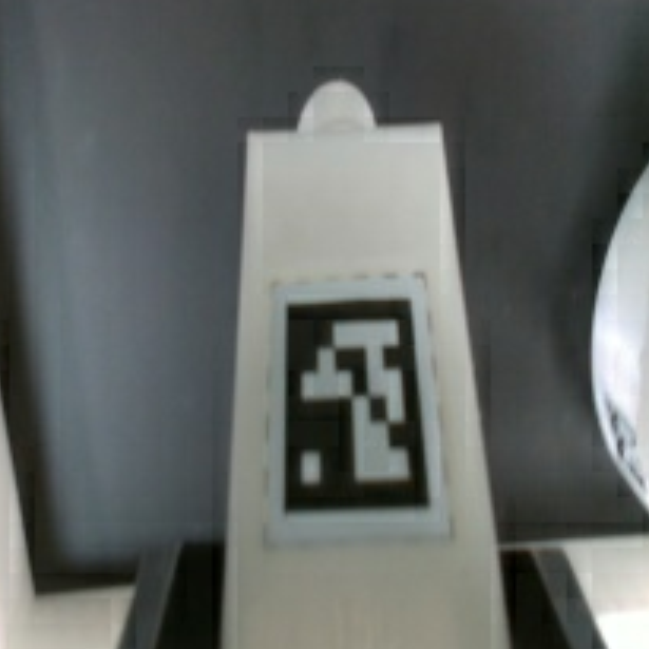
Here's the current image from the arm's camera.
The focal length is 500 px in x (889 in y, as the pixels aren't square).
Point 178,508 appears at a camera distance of two hundred fourteen millimetres.
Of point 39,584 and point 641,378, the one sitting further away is point 39,584.
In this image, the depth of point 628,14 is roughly one hundred eighty-four millimetres.
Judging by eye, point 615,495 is two hundred twenty-five millimetres from the camera.
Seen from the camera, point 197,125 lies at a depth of one hundred eighty-three millimetres.
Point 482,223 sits one hundred ninety-seven millimetres from the camera.
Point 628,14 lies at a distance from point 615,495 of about one hundred sixteen millimetres.
